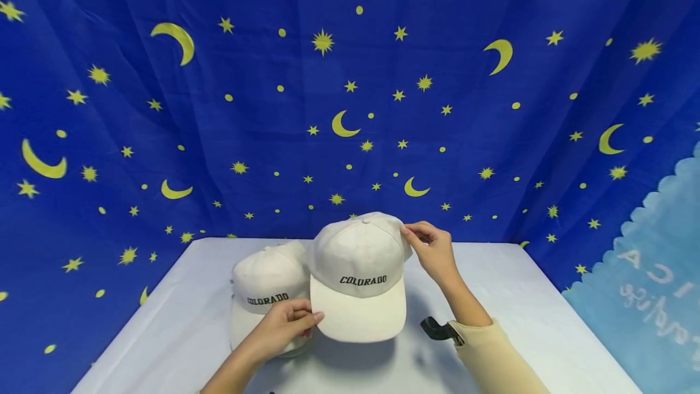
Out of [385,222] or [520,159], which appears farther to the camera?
[520,159]

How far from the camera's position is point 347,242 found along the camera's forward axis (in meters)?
0.427

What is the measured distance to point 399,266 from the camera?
47.6 centimetres

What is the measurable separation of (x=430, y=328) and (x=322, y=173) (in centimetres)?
45.4

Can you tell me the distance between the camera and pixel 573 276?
638 millimetres

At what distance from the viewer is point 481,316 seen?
39.7cm

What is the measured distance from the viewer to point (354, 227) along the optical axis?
44.0 centimetres

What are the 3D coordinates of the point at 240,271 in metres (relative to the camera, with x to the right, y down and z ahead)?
(-0.219, 0.163, 0.510)

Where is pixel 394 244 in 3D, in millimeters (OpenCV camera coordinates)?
(72, 90, 440)

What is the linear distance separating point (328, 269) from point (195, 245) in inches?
20.43

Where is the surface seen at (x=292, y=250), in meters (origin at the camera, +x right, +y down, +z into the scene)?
(-0.123, 0.122, 0.529)

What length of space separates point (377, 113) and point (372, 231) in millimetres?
326

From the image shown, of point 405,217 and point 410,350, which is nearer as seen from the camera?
point 410,350

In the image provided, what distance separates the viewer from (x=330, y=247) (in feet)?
1.436

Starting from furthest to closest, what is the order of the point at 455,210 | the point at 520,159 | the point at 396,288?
the point at 455,210
the point at 520,159
the point at 396,288

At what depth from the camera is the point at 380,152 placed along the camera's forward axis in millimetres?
660

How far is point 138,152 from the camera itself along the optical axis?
55.6 centimetres

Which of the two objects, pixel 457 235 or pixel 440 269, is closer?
pixel 440 269

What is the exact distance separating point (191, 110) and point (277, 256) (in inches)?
15.00

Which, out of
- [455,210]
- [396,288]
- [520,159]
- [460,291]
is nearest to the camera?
[460,291]

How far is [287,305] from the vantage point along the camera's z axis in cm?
43.4

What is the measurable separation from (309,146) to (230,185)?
0.236 metres

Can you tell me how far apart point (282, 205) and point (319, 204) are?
10.5 centimetres
